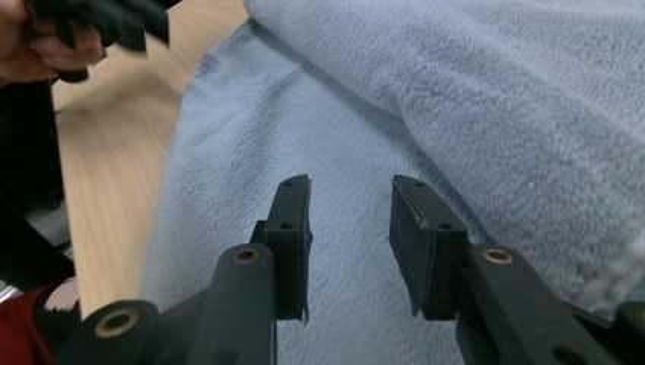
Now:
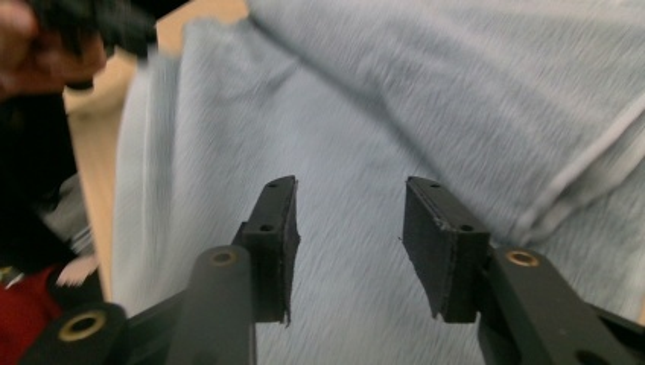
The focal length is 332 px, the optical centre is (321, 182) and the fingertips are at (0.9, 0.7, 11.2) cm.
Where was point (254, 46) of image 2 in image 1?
[255, 49]
